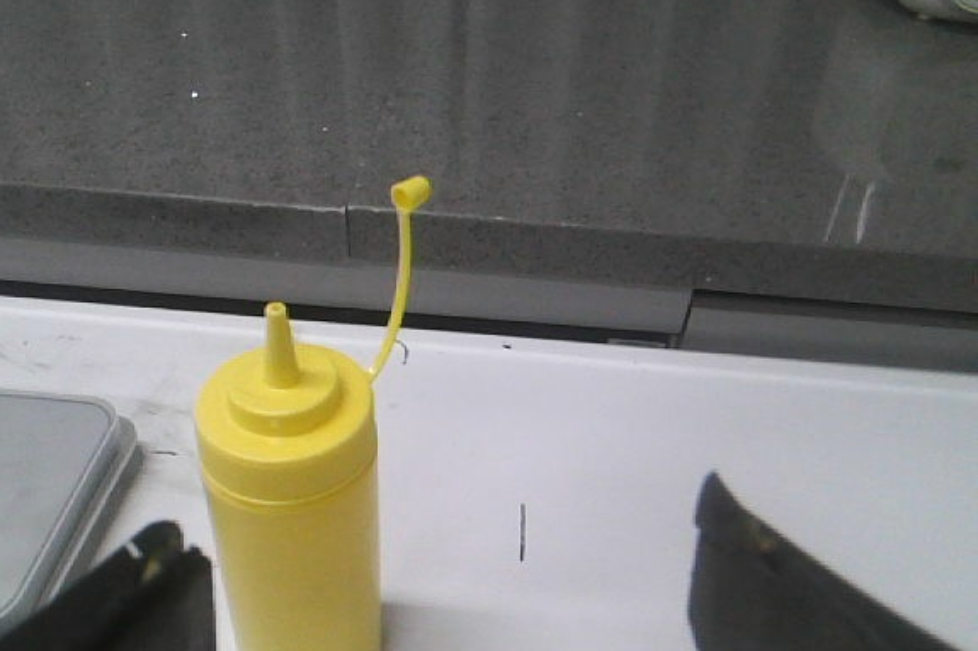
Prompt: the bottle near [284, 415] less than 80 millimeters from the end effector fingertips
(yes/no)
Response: no

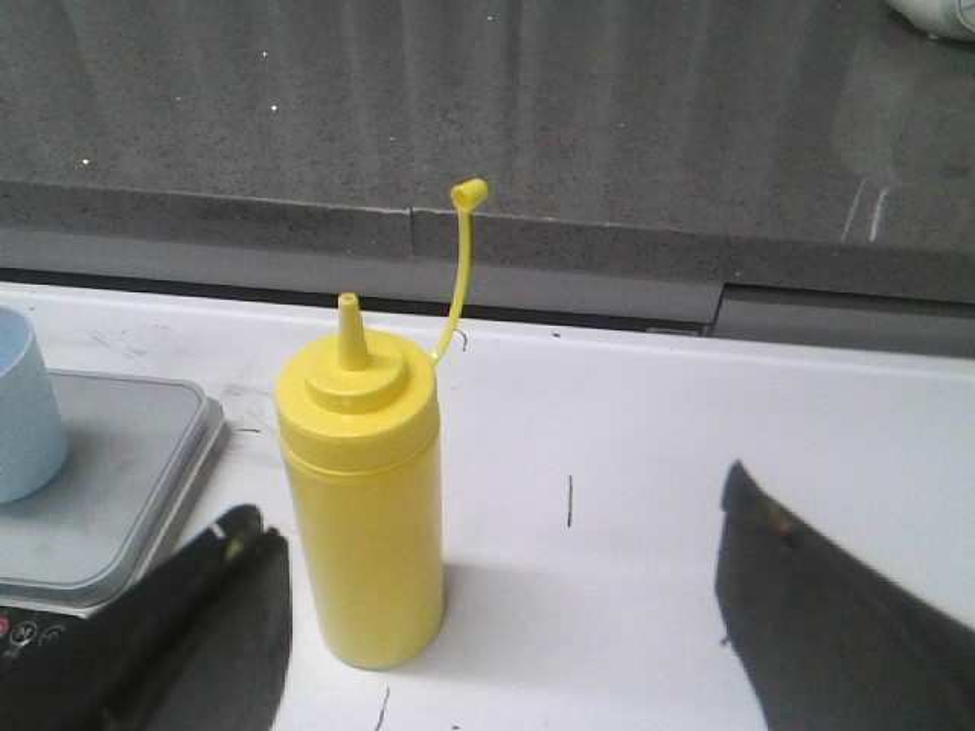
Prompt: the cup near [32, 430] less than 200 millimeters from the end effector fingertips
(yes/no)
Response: no

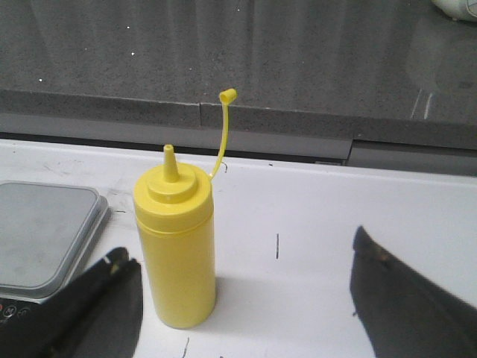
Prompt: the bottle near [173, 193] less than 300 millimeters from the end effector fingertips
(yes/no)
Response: yes

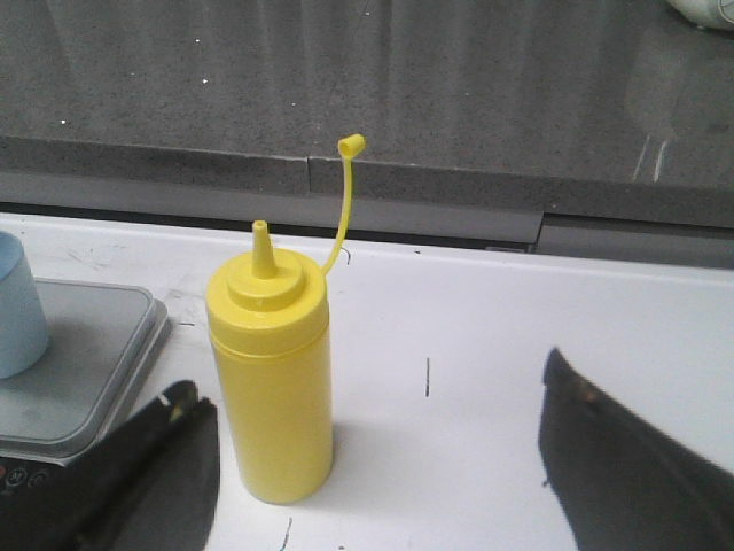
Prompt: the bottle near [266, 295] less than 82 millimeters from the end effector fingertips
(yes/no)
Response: no

